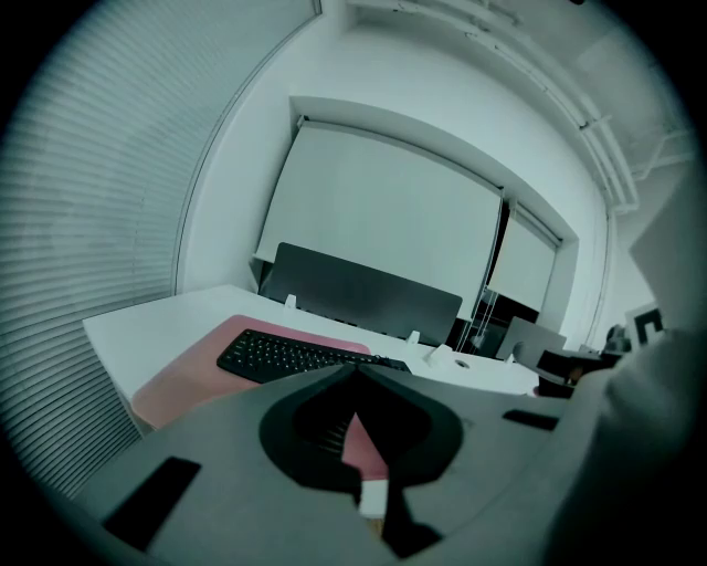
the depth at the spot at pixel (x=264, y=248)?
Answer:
The depth is 79.9cm.
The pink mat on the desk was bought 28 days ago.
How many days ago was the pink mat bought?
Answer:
The pink mat was bought 28 days ago.
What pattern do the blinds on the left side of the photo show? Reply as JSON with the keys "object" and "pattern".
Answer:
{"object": "blinds", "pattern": "thin parallel stripes"}
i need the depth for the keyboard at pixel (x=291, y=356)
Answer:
33.4cm from the camera.
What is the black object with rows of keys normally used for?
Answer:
Typing on a computer
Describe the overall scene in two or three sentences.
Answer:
This is a wide, tilted fisheye view of a white-walled office, with a gripper in the foreground. A white desk holds a pink mat and a black keyboard, with a dark panel along its back edge. Pale window shades cover the far wall, slatted blinds are on the left, and pipes run overhead.
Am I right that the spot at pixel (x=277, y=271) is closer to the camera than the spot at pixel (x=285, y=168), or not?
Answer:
Yep.
